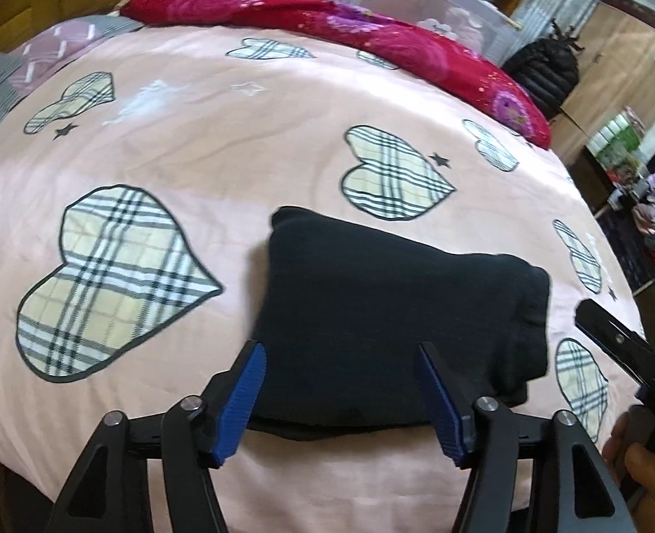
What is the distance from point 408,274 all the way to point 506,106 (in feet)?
3.131

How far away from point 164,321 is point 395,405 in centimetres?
17.1

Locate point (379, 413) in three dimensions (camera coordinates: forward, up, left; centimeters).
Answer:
(15.3, -8.6, -3.0)

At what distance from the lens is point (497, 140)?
2.158 ft

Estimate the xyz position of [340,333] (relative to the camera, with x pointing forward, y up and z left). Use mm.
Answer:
(168, -40, -8)

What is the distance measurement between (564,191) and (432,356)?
95.0 centimetres

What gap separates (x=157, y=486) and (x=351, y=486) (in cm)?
13.7

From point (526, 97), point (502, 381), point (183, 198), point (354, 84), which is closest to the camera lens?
point (502, 381)

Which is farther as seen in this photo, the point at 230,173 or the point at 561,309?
the point at 561,309

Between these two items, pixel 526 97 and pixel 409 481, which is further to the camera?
pixel 526 97

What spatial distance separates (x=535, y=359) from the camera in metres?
0.174

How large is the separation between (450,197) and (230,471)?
42.7cm

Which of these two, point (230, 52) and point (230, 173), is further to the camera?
point (230, 52)

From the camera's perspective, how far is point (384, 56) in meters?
0.685

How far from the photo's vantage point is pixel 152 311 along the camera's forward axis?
19.0 cm

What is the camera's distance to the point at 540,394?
0.248 meters

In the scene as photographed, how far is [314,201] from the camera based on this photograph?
1.007 ft

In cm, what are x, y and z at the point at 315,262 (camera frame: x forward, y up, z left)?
(18.9, 0.2, 0.8)

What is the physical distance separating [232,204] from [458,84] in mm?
830

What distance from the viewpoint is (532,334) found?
180 mm

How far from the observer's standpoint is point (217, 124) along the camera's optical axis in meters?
0.336

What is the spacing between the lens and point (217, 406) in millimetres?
71

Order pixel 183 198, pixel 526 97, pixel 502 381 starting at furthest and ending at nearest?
pixel 526 97 → pixel 183 198 → pixel 502 381
